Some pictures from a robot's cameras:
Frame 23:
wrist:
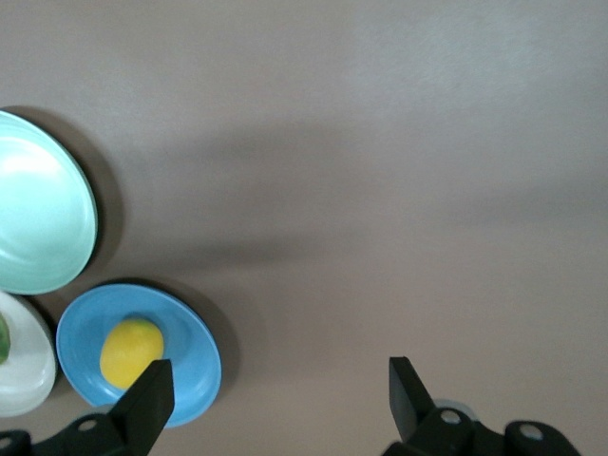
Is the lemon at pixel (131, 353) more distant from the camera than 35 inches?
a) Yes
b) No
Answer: b
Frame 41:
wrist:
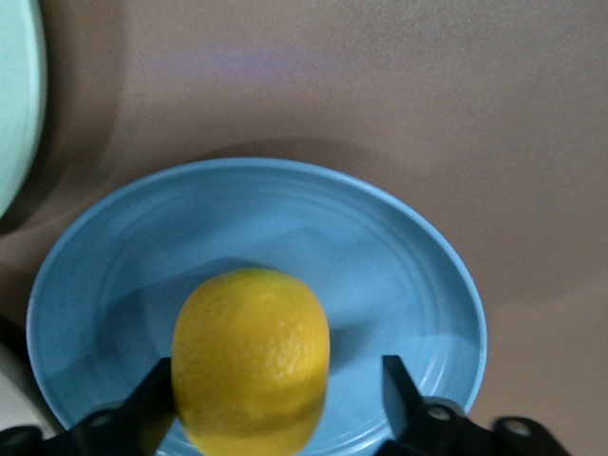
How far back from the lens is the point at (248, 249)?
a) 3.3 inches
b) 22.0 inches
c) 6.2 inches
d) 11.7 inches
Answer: c
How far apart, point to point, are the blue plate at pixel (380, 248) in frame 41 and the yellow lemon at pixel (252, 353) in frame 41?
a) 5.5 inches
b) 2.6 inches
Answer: b
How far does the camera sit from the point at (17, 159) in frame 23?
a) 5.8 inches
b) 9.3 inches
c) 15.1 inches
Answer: c
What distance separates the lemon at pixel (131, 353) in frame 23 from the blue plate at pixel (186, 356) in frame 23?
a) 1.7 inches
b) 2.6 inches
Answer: b
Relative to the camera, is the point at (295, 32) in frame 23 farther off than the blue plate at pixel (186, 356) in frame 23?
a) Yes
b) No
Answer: b
